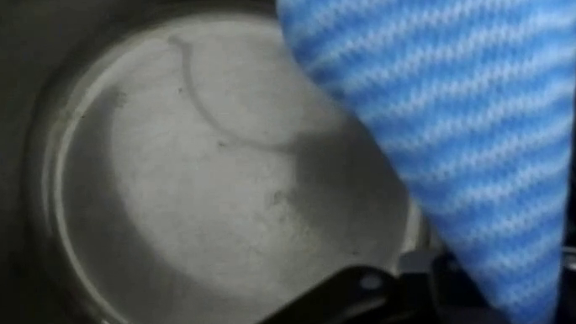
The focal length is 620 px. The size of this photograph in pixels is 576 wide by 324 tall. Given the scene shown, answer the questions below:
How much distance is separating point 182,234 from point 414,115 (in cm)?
11.7

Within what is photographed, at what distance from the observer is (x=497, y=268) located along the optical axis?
109 mm

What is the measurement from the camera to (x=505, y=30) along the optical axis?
10.3 cm

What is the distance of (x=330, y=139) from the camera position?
7.64 inches

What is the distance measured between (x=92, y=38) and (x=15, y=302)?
0.079 m

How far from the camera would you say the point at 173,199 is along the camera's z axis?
205 millimetres

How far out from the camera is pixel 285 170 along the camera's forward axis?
19.9 centimetres

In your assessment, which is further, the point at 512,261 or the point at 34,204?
the point at 34,204

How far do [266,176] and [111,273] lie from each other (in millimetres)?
59

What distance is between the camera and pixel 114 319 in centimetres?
20.8

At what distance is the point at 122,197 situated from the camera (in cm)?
20.6

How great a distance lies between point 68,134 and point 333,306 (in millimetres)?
122

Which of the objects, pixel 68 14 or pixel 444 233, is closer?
pixel 444 233

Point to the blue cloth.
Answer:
(457,47)

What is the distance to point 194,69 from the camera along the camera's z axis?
19.4cm

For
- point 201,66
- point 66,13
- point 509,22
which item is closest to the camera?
point 509,22

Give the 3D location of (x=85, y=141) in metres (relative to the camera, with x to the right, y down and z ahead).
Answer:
(-0.062, -0.006, 0.202)

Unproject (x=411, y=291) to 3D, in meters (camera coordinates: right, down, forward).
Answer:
(0.025, 0.026, 0.123)
